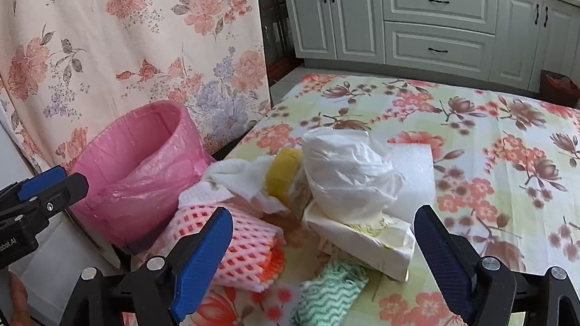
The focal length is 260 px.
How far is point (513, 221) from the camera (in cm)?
21.3
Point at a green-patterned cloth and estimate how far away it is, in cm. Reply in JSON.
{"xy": [327, 297], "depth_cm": 16.9}
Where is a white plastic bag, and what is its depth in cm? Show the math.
Position in the image: (353, 179)
Endpoints: (307, 174), (403, 178)
Size in the image = sqrt((403 - 307)^2 + (178 - 174)^2) = 96 px
Actual size ≈ 6.9 cm
Depth = focal length * actual size / size in the image = 260 * 6.9 / 96 = 18.7 cm
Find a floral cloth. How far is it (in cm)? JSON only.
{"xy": [542, 184], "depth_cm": 23.7}
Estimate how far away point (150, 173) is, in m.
0.25
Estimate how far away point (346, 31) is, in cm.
174.9
